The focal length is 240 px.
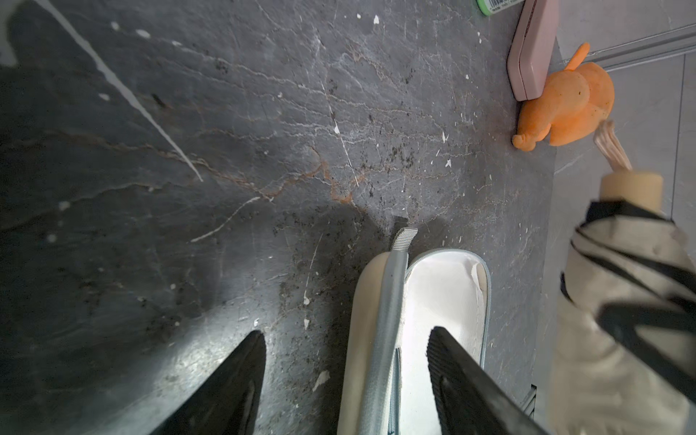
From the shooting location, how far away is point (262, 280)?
120mm

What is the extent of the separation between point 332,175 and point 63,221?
108mm

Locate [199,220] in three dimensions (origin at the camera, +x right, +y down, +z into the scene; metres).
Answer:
(-0.061, 0.005, 0.101)

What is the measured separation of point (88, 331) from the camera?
0.268 ft

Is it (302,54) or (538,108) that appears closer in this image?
(302,54)

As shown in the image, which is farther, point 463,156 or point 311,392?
point 463,156

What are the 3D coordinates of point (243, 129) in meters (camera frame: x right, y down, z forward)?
(-0.047, -0.033, 0.110)

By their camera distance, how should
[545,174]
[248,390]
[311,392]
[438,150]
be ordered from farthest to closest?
[545,174], [438,150], [311,392], [248,390]

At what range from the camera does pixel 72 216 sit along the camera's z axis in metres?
0.078

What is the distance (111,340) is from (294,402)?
9.5 centimetres

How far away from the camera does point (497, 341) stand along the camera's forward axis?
1.207 ft

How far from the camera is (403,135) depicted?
18.7cm

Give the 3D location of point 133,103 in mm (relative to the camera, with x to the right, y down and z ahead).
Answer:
(-75, -35, 86)

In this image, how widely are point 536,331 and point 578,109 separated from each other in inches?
17.40

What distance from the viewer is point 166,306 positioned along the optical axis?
95mm

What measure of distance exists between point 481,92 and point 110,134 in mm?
321

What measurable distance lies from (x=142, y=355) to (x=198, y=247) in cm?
4.1

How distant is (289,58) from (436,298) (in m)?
0.190

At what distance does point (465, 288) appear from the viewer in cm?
20.6

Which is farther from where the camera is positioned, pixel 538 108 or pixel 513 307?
pixel 513 307

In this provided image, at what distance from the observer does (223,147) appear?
0.345 ft

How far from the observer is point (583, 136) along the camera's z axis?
0.408 meters

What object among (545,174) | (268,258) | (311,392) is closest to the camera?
(268,258)
